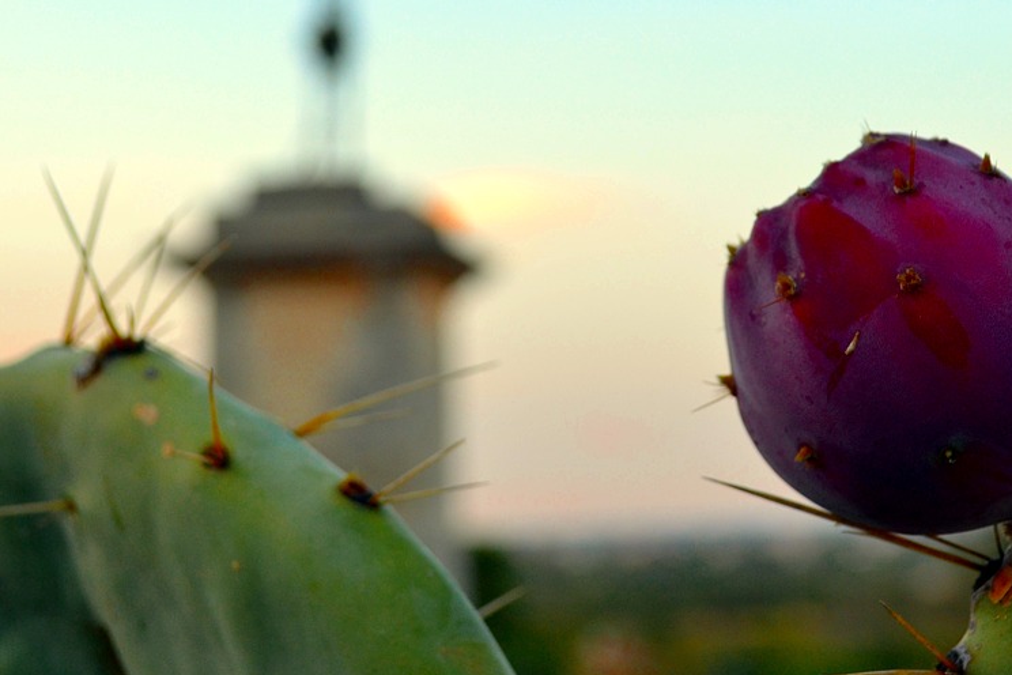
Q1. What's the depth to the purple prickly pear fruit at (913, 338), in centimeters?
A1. 42.2 cm

